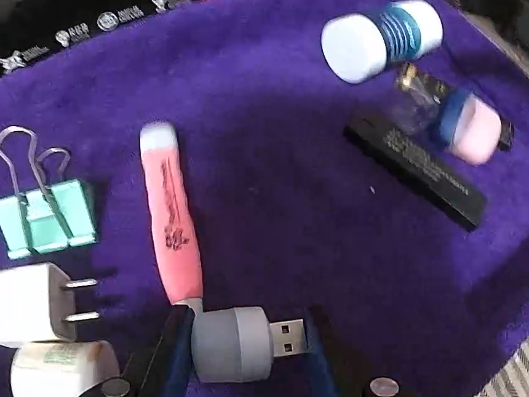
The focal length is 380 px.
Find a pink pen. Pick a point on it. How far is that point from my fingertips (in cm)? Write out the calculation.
Where the fingertips would meet: pixel (246, 317), depth ≈ 13.1 cm
Pink pen: pixel (173, 232), depth ≈ 13.9 cm
Ahead = object depth − fingertip depth = 13.9 − 13.1 = 0.8 cm
Right of the fingertips ≈ -2.7 cm
Down from the fingertips ≈ -3.0 cm
Distance = √(ahead² + right² + down²) = √(0.8² + (-2.7)² + (-3.0)²) = 4.1 cm
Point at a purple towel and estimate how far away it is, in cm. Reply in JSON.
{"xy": [300, 221], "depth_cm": 15.7}
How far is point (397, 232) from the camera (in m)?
0.16
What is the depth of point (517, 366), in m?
0.13
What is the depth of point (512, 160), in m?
0.18
